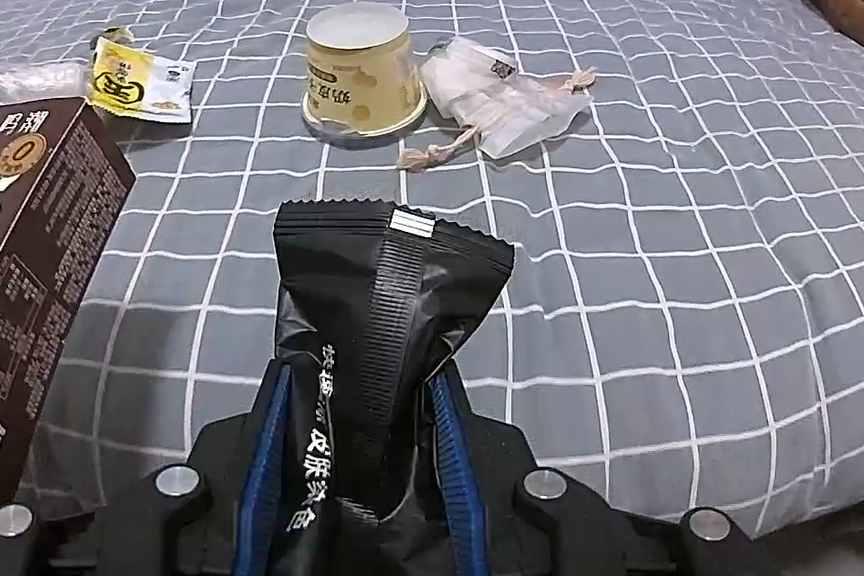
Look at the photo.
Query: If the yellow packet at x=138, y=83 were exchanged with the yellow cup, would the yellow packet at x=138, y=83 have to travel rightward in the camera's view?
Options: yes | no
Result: yes
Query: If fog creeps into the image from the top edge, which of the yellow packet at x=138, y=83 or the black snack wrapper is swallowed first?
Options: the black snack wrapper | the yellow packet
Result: the yellow packet
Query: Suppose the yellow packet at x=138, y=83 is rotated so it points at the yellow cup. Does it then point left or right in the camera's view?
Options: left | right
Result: right
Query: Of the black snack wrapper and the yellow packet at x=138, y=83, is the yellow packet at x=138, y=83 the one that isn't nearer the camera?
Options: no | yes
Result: yes
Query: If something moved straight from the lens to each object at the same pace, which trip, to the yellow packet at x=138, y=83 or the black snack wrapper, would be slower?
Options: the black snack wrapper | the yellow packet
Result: the yellow packet
